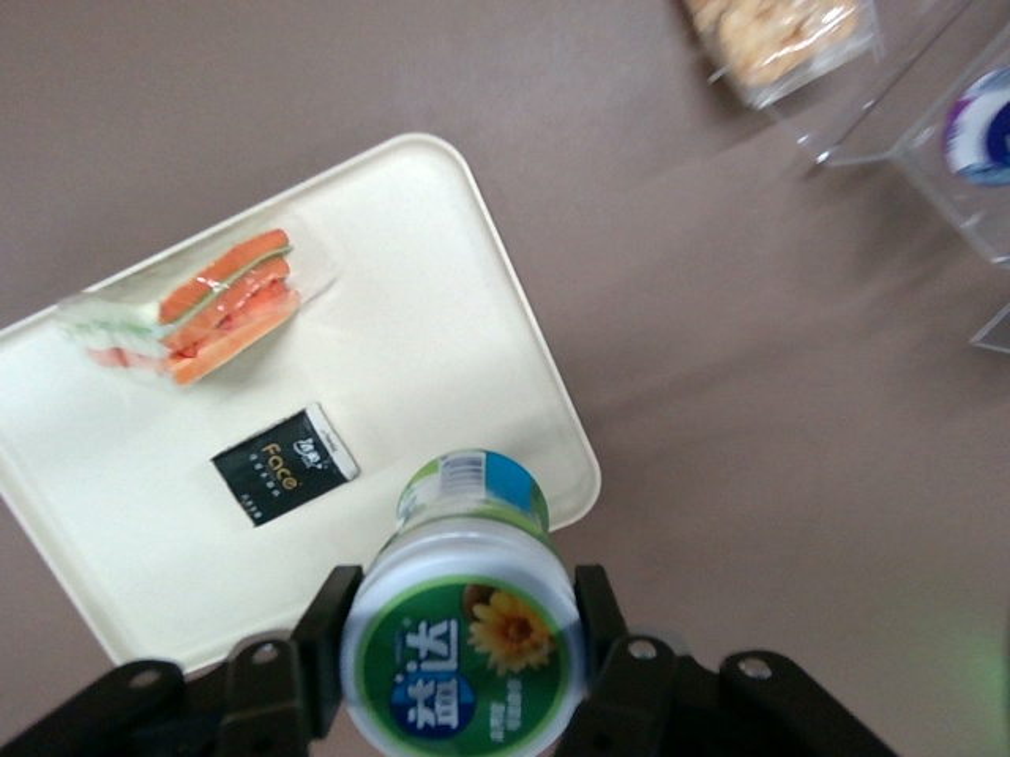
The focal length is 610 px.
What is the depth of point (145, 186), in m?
0.372
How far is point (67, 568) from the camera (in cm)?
42.8
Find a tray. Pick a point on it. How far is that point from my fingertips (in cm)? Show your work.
Where the fingertips would meet: at (473, 588), depth ~ 15.5 cm
Tray: at (422, 355), depth ~ 39.1 cm
Ahead = object depth - fingertip depth = 39.1 - 15.5 = 23.6 cm
Right of the fingertips ~ -4.8 cm
Down from the fingertips ~ -6.9 cm
Total distance = sqrt(ahead**2 + right**2 + down**2) = sqrt(23.6**2 + (-4.8)**2 + (-6.9)**2) = 25.1 cm
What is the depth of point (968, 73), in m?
0.348
